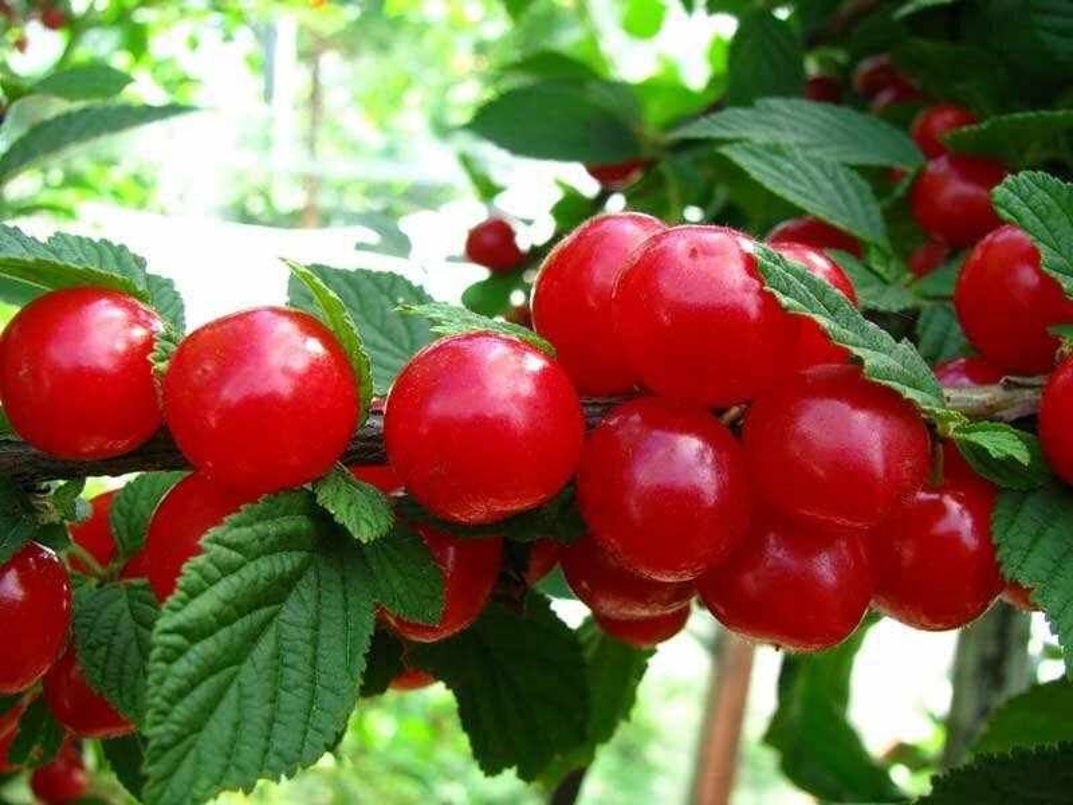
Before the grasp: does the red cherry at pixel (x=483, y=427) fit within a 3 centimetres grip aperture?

yes

